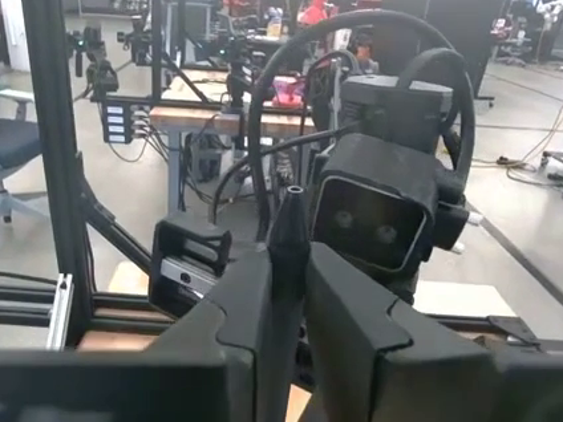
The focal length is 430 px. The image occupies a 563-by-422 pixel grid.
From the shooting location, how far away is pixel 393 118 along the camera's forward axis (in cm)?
23.3

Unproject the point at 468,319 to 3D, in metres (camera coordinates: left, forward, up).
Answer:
(-0.320, 0.776, -0.187)

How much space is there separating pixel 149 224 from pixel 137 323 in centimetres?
189.2

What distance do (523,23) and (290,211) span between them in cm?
709.3

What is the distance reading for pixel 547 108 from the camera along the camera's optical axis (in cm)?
539.8

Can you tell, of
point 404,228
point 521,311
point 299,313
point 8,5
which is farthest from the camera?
point 8,5

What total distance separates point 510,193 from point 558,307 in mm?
1569

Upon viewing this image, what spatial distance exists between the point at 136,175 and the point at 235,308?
3144 mm

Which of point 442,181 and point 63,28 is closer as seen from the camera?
point 442,181

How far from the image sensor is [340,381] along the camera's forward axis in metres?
0.078

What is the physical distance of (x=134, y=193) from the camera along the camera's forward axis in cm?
280.2

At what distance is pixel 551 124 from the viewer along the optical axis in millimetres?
5086

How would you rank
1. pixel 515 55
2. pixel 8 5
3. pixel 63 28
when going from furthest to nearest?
pixel 515 55 → pixel 8 5 → pixel 63 28

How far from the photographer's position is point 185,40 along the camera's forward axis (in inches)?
93.84

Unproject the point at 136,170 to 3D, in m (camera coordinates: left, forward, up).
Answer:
(1.090, 3.113, 0.303)

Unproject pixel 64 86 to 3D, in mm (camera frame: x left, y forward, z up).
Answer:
(255, 478, 146)

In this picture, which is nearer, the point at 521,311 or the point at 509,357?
the point at 509,357

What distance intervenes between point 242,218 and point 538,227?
2.266m

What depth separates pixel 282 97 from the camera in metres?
1.875

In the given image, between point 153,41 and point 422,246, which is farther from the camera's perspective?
point 153,41

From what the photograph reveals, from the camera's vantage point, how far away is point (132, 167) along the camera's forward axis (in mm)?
3129

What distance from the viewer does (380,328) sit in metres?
0.069

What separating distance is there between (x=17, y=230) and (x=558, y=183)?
433.2cm
